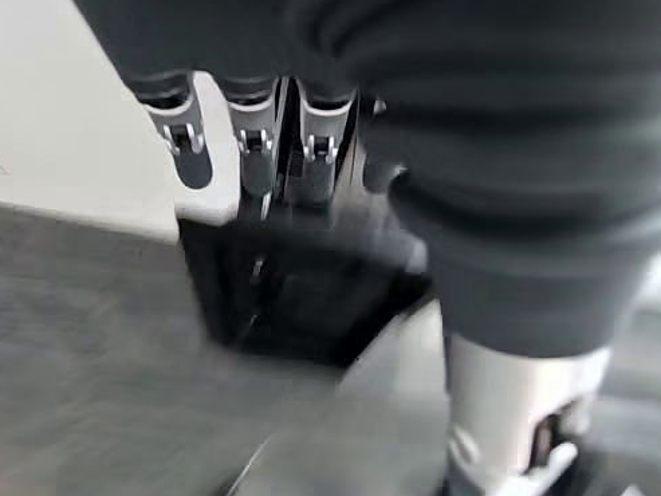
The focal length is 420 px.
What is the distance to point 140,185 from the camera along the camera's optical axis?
638mm

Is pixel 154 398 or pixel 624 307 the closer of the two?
pixel 624 307

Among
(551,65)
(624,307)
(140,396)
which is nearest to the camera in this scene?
(551,65)

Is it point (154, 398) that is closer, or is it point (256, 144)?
point (256, 144)

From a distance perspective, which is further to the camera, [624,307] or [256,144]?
[256,144]

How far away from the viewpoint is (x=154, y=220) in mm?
718

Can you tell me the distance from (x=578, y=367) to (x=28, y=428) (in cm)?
73.1

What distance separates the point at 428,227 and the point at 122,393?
684mm

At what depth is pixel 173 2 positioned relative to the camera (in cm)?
6.2

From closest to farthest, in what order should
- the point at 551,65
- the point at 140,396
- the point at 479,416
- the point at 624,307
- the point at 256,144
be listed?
the point at 551,65
the point at 624,307
the point at 479,416
the point at 256,144
the point at 140,396

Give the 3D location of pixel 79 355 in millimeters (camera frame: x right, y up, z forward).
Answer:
(-394, -170, 640)

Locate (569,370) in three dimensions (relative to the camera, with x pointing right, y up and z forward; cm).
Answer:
(4.2, -2.2, 7.4)

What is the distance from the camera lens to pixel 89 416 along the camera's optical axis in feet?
1.96

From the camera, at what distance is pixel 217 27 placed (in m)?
0.07

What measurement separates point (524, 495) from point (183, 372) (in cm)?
63.4

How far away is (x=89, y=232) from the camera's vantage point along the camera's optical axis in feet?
2.48

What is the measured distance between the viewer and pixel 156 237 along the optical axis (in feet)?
2.52

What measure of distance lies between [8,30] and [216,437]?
55.7 cm

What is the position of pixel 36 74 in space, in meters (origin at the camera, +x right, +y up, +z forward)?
(-0.331, 0.195, 0.478)

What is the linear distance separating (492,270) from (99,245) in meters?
0.81

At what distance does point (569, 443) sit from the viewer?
0.319 feet

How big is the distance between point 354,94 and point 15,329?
744mm

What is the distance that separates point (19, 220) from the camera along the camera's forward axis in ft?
2.46
